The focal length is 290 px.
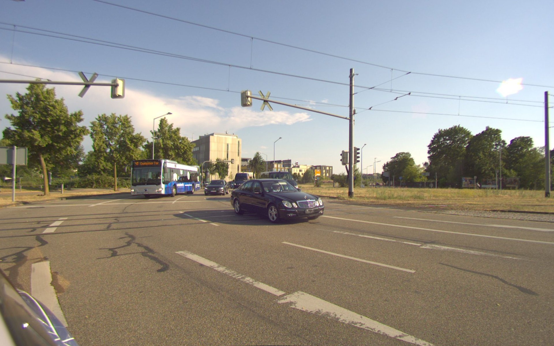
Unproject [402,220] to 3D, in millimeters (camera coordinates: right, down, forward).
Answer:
(4707, 1694, 10419)

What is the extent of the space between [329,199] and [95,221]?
14.1 meters

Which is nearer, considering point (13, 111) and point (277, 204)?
point (277, 204)

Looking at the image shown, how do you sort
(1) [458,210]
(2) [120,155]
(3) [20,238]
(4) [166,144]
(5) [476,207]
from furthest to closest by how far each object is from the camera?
(4) [166,144]
(2) [120,155]
(5) [476,207]
(1) [458,210]
(3) [20,238]

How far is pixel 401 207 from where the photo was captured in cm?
1482

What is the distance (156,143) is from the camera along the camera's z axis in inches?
1608

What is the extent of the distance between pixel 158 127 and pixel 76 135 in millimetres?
19214

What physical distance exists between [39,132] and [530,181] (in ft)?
314

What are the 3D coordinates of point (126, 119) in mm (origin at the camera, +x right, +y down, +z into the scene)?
(-17233, -6035, 33958)

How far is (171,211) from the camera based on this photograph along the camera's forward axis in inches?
551

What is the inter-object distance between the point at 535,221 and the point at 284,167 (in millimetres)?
40478

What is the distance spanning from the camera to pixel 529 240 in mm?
6753

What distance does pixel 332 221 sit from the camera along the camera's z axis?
10048 millimetres

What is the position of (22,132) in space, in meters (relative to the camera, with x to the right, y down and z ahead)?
(-19.76, -3.02, 22.78)

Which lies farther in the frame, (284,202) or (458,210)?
(458,210)

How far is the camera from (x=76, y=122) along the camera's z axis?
23.5 m

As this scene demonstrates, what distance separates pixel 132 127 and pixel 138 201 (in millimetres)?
15703

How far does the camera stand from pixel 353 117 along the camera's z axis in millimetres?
19517

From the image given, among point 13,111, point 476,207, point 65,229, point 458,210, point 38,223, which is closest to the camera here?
point 65,229

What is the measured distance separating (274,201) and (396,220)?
447cm

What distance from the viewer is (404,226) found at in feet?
29.3

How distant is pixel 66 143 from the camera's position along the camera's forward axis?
25.1 meters

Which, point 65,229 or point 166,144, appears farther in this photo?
point 166,144
